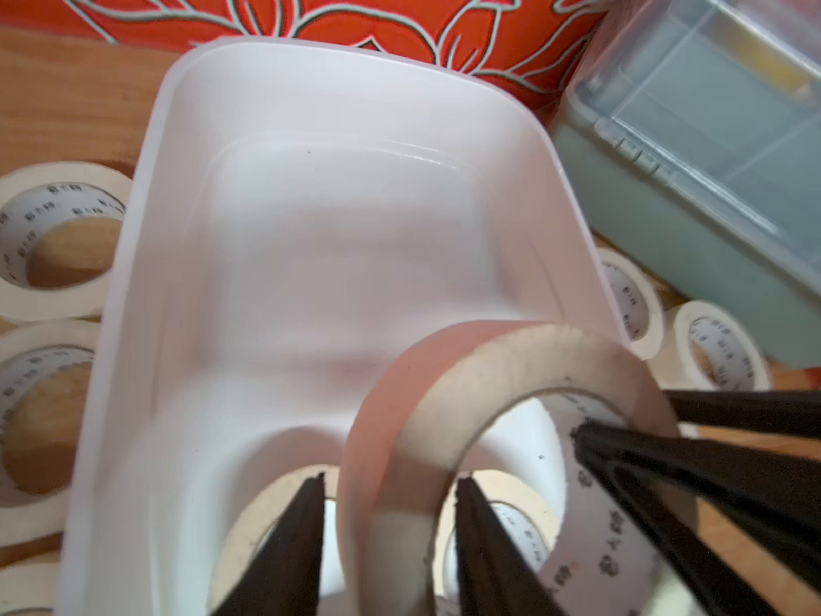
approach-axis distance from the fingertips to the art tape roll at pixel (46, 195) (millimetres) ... 189
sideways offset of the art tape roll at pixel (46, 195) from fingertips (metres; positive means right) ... -0.243
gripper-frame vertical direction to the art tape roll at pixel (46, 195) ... up
